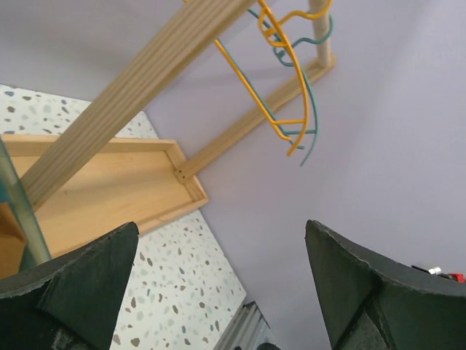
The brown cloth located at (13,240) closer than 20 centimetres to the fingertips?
No
